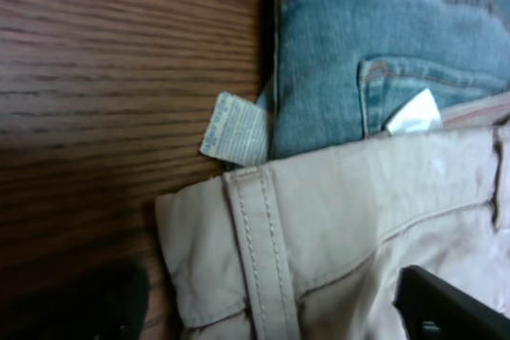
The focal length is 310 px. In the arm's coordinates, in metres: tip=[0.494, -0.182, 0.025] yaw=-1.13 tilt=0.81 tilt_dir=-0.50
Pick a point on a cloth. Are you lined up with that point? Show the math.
Cloth: at (292, 235)
Spot straight below the gripper: (271, 281)
Error right in the image ≈ 0.000 m
Error up in the image ≈ 0.016 m
Image right, in the arm's axes = (cos(yaw), sin(yaw)) = (cos(-1.13), sin(-1.13)) = (0.427, -0.904)
Image up, in the arm's axes = (-sin(yaw), cos(yaw)) = (0.904, 0.427)
Move = error right × image right + error up × image up = 0.000 × (0.427, -0.904) + 0.016 × (0.904, 0.427) = (0.014, 0.007) m
New position = tip + move = (0.494, -0.182) + (0.014, 0.007) = (0.508, -0.175) m
Length of the move = √(0.014² + 0.007²) = 0.016 m
Lined up (within 0.02 m)? 0.016 < 0.02, so yes
